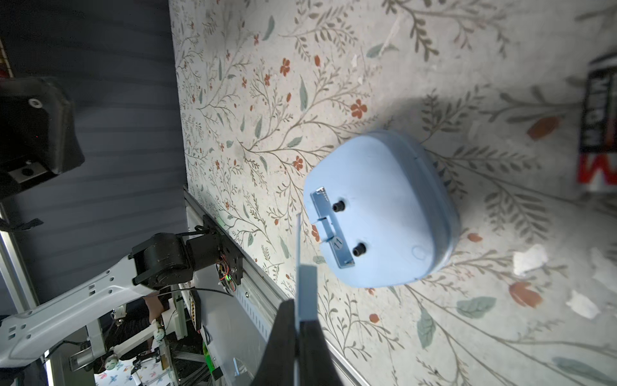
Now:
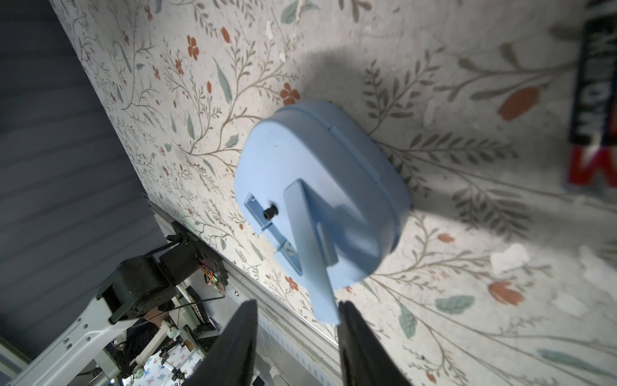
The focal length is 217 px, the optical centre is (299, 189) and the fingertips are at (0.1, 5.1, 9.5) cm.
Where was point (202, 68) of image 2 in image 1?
[287, 83]
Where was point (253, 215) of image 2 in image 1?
[314, 206]
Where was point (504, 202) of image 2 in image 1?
[527, 205]
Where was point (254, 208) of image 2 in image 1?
[317, 200]
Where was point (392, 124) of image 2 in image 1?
[441, 137]
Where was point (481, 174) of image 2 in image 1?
[510, 181]
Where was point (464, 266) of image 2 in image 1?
[489, 265]
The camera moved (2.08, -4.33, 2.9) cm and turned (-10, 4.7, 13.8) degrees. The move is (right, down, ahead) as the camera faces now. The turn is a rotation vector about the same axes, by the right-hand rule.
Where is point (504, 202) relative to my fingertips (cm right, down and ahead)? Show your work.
Same point in image 1: (527, 205)
Lens distortion: small
With the camera's turn undone = (527, 205) rotated by (10, -4.7, -13.8) degrees = (490, 118)
Disparity in y = 118 − 202 = -84 px
Pixels from centre = 118 − 189 = -71 px
Depth = (focal length × move down − pixels from centre × move ahead) / disparity = (217 × (-4.33) − (-71) × 2.9) / (-84) = (-939.61 − (-205.9)) / (-84) = -733.71 / (-84) = 8.7 cm
Right of the camera = (x − centre x) × depth / focal length = (504 − 299) × 8.7 / 217 = 8.2 cm
Down from the camera = (y − centre y) × depth / focal length = (202 − 189) × 8.7 / 217 = 0.5 cm
Offset = (right, down, depth) − fingertips = (8.2, 0.5, 8.7) − (0.1, 5.1, 9.5) = (8.1, -4.6, -0.8) cm
Between the fingers? no
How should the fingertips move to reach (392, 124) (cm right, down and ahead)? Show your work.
Same point in image 1: (441, 137)
Lens distortion: small
With the camera's turn undone = (441, 137) rotated by (10, -4.7, -13.8) degrees = (405, 67)
Disparity in y = 67 − 124 = -57 px
Pixels from centre = 67 − 189 = -122 px
Depth = (focal length × move down − pixels from centre × move ahead) / disparity = (217 × (-4.33) − (-122) × 2.9) / (-57) = (-939.61 − (-353.8)) / (-57) = -585.81 / (-57) = 10.3 cm
Right of the camera ≈ 4.4 cm
Down from the camera ≈ -2.8 cm
Offset = (right, down, depth) − fingertips = (4.4, -2.8, 10.3) − (0.1, 5.1, 9.5) = (4.3, -7.9, 0.8) cm
Between the fingers? no
